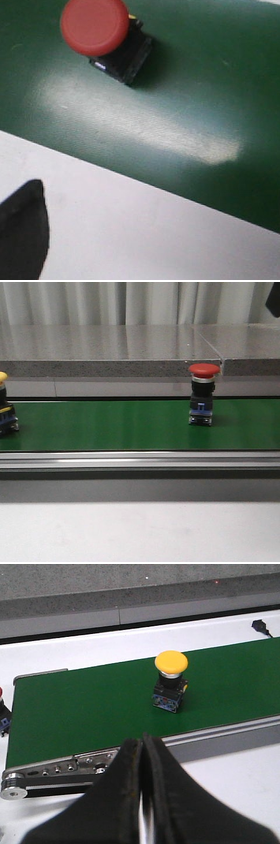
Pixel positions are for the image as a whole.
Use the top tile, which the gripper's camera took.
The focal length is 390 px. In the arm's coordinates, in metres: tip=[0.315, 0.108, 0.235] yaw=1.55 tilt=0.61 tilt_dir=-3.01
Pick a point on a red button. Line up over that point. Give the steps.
Red button: at (101, 30)
Going straight down, the gripper lands at: (193, 200)
Gap right in the picture ≈ -0.035 m
Gap up in the picture ≈ 0.078 m
Picture right, in the arm's axes = (cos(yaw), sin(yaw)) = (cos(1.55), sin(1.55)) = (0.021, 1.000)
Picture up, in the arm's axes = (-sin(yaw), cos(yaw)) = (-1.000, 0.021)
Move = gap right × picture right + gap up × picture up = -0.035 × (0.021, 1.000) + 0.078 × (-1.000, 0.021) = (-0.079, -0.033) m
New position = tip + move = (0.315, 0.108) + (-0.079, -0.033) = (0.236, 0.075) m
Distance to move = √((-0.079)² + (-0.033)²) = 0.086 m
Lined up already (within 0.02 m)? 0.086 ≥ 0.02, so no
